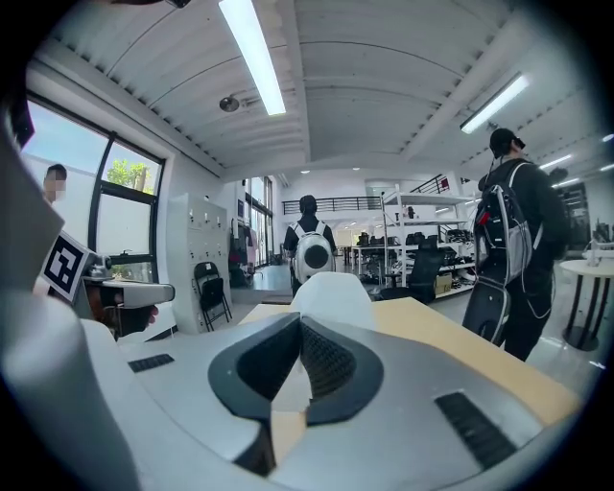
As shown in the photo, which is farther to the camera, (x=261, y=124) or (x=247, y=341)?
(x=261, y=124)

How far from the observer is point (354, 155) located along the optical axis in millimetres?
2420

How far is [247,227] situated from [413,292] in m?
3.351

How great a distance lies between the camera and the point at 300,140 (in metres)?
2.104

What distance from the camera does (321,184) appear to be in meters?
5.794

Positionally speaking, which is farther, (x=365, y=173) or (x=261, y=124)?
(x=365, y=173)

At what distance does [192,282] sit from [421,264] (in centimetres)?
288.4

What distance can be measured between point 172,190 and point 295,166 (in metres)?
2.057

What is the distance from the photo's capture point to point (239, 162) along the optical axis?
2570 mm

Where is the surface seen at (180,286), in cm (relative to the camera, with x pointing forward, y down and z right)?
(147.9, 52.5, -154.9)

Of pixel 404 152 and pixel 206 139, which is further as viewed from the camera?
pixel 404 152

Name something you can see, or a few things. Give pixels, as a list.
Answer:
- tissue (331, 289)

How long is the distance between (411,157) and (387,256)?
6.267 feet

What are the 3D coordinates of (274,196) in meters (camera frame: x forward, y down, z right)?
(5.255, -1.829, -1.080)

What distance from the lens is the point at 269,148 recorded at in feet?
7.362

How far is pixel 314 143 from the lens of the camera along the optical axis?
7.203ft

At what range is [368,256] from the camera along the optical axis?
172.71 inches

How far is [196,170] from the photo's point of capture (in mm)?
2023
